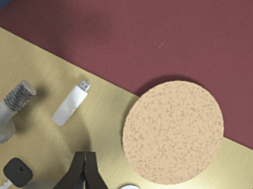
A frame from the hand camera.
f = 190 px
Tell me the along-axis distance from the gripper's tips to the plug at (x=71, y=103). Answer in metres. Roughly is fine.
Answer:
0.01m
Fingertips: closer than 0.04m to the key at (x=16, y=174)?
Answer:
no
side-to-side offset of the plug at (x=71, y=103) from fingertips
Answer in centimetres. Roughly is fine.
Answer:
left by 1cm
